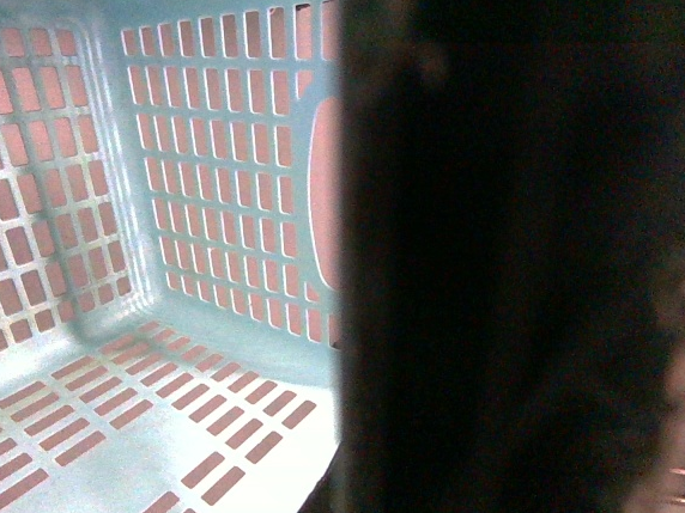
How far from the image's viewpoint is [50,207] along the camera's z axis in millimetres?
290

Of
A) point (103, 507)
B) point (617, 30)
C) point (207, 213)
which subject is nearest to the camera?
point (617, 30)

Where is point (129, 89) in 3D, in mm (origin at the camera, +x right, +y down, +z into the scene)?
(-128, -101, 293)

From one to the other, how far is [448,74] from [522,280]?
0.040m

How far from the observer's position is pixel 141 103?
0.295 metres

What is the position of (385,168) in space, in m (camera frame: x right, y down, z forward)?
(0.008, -0.016, 0.088)

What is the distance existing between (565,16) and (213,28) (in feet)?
0.714

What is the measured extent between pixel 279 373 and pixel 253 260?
7.3 cm

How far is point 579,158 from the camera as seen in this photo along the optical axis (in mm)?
88

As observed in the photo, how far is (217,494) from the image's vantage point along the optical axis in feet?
0.754

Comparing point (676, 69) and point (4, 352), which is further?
point (4, 352)

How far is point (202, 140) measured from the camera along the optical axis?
288mm

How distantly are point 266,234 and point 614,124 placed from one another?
9.02 inches

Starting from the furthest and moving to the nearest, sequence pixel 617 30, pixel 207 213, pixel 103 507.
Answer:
pixel 207 213 → pixel 103 507 → pixel 617 30

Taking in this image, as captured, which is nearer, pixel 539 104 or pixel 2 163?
pixel 539 104

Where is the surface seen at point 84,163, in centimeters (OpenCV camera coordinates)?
(-15.9, -5.8, 30.1)

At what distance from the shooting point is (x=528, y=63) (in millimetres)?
84

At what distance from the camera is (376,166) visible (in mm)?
88

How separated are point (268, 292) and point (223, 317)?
0.148 feet

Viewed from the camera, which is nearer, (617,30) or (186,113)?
(617,30)

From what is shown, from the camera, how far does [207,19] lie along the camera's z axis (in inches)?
10.05

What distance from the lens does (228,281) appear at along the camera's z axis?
32.3 cm

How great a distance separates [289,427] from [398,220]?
0.206m
